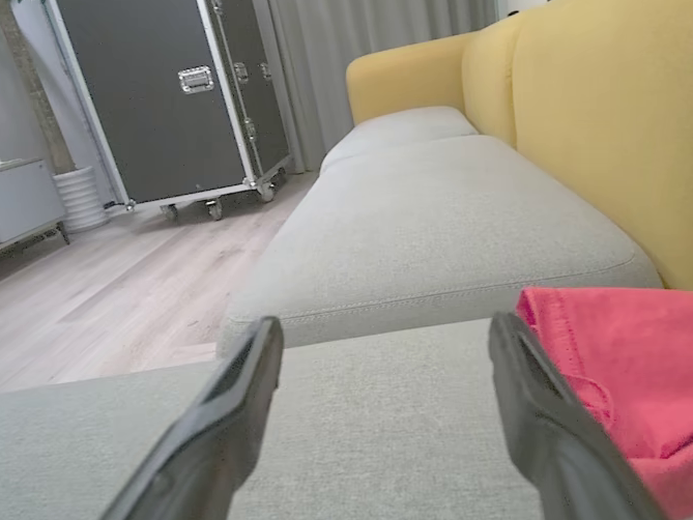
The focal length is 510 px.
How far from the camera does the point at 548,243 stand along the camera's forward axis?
2.023ft

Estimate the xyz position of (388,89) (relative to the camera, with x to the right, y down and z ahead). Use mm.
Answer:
(224, -885, 2706)

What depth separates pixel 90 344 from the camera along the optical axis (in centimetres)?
154.6

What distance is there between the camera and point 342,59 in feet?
11.34

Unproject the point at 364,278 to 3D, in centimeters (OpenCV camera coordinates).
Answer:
(2.2, 2.3, 63.4)

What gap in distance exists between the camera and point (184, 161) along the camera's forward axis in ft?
8.75

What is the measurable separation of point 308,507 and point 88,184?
337.2 cm

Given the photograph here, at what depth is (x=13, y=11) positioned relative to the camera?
10.162ft

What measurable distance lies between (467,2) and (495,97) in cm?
197.7

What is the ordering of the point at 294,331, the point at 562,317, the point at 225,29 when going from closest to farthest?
the point at 562,317
the point at 294,331
the point at 225,29

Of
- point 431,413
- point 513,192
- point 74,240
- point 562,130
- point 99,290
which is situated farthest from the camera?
point 74,240

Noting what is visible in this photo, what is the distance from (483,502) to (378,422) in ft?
0.29

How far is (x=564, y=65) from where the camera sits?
3.139 feet

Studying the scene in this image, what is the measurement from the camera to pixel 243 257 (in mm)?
2051

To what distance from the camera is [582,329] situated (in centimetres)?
23.2

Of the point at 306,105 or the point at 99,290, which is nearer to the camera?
the point at 99,290

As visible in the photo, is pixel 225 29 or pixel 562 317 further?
pixel 225 29

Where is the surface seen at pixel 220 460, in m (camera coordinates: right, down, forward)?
(-0.019, 0.030, 0.076)

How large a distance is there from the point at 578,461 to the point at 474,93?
7.212ft

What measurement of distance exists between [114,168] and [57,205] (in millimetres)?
447

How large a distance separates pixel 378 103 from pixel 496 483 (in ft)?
8.76

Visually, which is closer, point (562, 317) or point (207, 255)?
point (562, 317)

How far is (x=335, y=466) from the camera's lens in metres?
0.28
